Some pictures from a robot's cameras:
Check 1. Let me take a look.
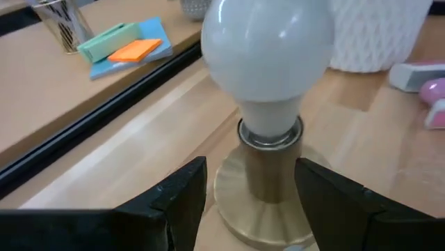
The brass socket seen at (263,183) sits 15.6cm from the camera.
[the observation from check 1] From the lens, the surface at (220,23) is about 8.8cm away.
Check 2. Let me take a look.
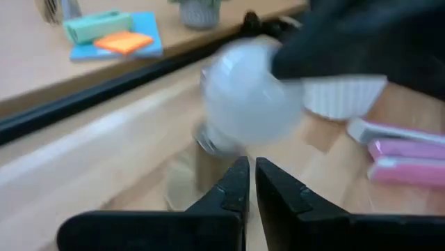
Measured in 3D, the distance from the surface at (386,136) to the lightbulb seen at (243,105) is 25.3cm.
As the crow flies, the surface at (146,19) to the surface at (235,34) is 21.2cm.
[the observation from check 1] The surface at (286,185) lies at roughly 15.8cm from the camera.
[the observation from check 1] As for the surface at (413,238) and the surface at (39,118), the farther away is the surface at (39,118).
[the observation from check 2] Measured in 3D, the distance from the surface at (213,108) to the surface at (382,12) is 8.4cm.
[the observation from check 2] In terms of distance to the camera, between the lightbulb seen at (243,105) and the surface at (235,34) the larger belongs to the surface at (235,34).
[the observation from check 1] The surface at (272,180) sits 15.1cm from the camera.
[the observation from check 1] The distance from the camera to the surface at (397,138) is 20.8cm.
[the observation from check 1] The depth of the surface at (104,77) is 39.3cm.
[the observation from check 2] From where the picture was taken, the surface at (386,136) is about 27.6cm away.
